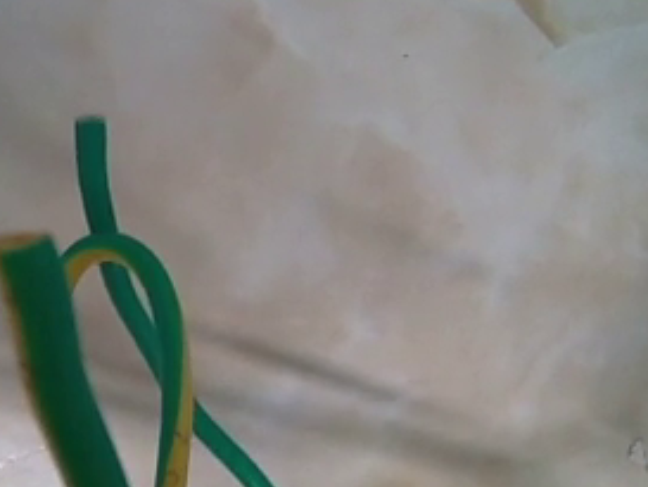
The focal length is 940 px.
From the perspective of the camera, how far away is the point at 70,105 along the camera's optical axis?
138 mm

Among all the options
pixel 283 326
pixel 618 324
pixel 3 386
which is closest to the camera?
pixel 3 386

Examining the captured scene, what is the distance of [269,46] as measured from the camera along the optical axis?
0.15 metres

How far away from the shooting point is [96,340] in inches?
5.86

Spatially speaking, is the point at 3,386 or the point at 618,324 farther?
the point at 618,324

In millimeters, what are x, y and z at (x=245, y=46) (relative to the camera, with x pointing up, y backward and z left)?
(32, -153, 13)

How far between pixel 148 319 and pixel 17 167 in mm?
35

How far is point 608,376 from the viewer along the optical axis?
224 mm

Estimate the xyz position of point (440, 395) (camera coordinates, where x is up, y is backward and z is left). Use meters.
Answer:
(-0.031, -0.196, -0.023)

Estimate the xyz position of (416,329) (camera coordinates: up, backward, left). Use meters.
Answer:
(-0.017, -0.188, -0.017)

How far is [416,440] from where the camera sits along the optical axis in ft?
0.64

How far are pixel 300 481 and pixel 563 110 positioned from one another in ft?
0.29

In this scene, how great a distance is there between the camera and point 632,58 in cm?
20.4

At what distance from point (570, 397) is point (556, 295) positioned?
0.086 ft

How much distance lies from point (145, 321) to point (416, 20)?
0.07m

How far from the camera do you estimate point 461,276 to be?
19.1 centimetres

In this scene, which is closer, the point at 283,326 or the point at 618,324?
the point at 283,326

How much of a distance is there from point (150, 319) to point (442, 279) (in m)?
0.06

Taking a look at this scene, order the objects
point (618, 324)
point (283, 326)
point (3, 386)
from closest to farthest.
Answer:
point (3, 386) → point (283, 326) → point (618, 324)

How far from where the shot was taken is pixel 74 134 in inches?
5.48

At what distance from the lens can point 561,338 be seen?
0.696 ft

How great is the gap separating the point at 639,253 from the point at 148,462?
4.77 inches
